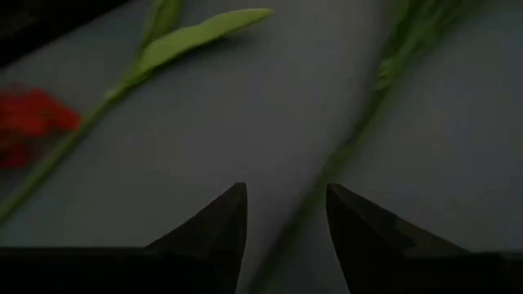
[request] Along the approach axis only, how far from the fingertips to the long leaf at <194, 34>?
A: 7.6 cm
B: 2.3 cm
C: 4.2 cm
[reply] A
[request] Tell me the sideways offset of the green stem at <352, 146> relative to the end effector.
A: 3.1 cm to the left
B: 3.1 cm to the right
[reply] B
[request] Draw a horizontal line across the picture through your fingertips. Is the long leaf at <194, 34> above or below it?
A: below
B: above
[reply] B
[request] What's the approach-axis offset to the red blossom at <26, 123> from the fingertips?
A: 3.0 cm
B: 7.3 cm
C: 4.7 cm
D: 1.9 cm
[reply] C
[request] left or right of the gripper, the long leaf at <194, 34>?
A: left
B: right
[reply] A
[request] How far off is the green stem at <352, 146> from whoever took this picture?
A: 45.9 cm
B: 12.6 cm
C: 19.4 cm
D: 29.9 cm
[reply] B
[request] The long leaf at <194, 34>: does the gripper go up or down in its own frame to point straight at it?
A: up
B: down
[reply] A
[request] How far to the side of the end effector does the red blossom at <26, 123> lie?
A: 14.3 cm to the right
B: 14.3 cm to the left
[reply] B
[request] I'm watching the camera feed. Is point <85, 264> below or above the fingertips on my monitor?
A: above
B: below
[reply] B
